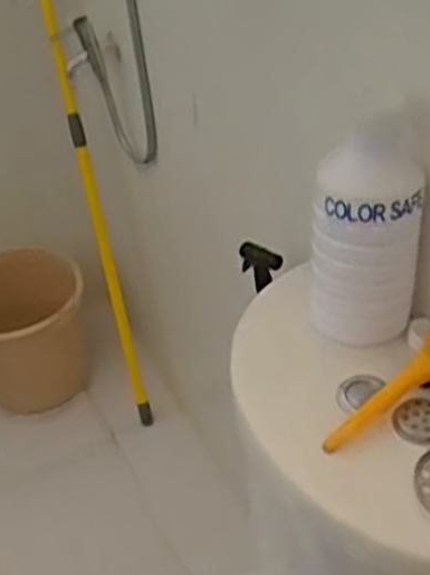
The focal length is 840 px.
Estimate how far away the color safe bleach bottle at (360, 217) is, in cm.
75.9
